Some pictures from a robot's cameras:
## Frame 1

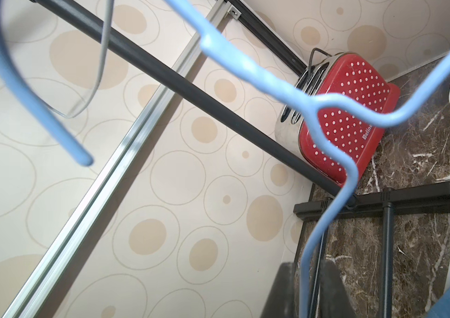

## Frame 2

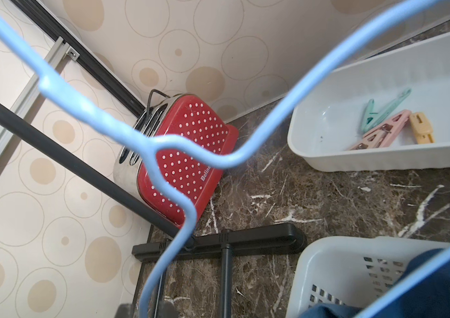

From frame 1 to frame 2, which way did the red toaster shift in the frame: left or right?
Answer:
Left.
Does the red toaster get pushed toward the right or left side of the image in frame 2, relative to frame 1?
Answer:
Left.
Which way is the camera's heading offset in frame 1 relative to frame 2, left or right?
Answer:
Left.
